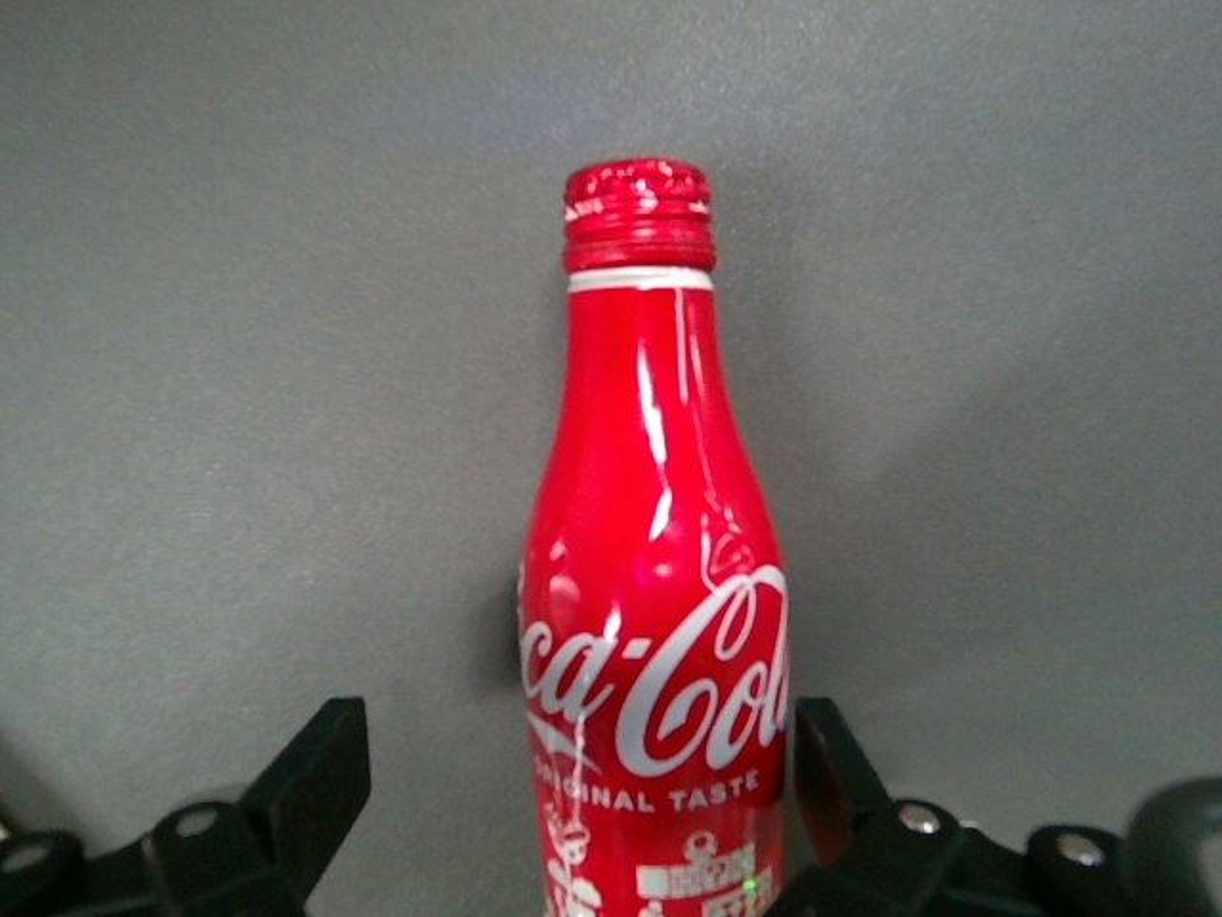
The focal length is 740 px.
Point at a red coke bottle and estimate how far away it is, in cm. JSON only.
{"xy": [652, 612], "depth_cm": 12.1}
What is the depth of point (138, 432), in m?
0.171
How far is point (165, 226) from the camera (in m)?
0.165
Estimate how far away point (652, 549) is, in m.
0.123
